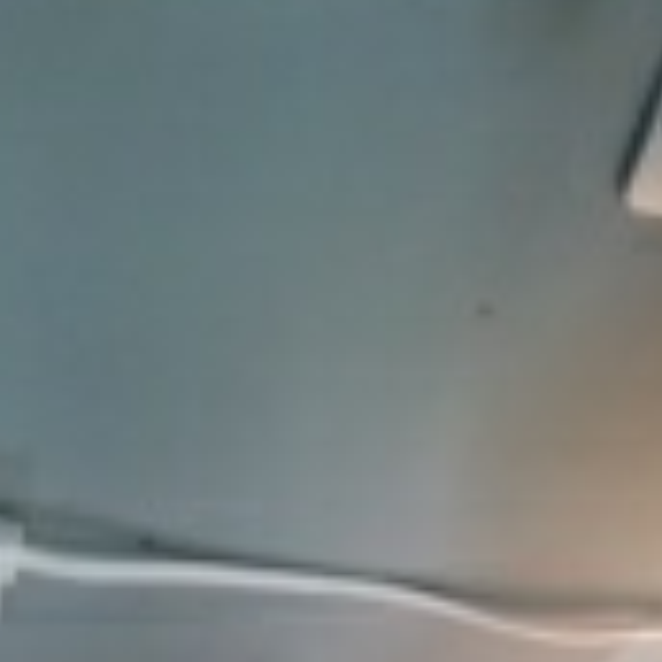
[request] distance camera pixel (488,188)
[reply] ~11.9 inches
[request] How far apart, point to point, are pixel (504,357) and pixel (388,288)?
[reply] ~1.6 inches
[request] Which is the closer of the two, pixel (3,427) or pixel (280,19)?
[reply] pixel (280,19)
[request] What is the depth value of pixel (388,288)?
[reply] ~12.4 inches
[request] More than 30 inches between the camera and pixel (465,434)? Return a boolean.
[reply] false
[request] i need the depth for pixel (504,357)
[reply] ~13.0 inches
